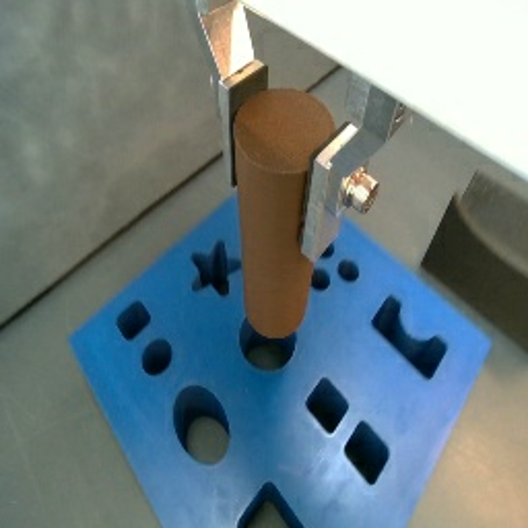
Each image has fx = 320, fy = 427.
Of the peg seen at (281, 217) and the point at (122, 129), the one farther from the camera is the point at (122, 129).
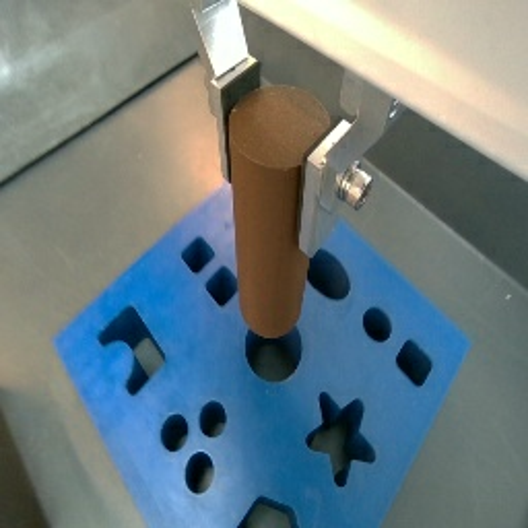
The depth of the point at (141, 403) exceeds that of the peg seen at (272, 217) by 4 in.
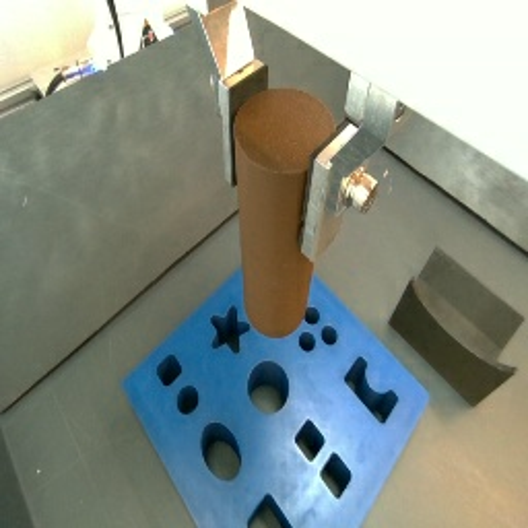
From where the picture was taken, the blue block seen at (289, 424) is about 12 in away.
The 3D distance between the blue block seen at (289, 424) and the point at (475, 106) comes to 11 in.
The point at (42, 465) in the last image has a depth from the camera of 13 in.
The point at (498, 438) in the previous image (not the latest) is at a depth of 10 in.
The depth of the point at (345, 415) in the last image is 13 in.
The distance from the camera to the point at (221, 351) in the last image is 14 in.
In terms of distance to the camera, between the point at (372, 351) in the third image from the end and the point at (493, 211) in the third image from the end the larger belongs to the point at (493, 211) in the third image from the end.
